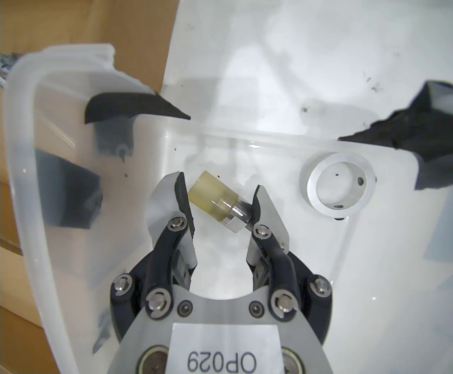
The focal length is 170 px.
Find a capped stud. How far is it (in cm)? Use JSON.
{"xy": [217, 205], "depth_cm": 11.6}
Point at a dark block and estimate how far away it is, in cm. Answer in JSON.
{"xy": [67, 191], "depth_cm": 7.5}
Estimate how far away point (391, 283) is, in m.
0.149
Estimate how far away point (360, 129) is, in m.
0.126
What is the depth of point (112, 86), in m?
0.063
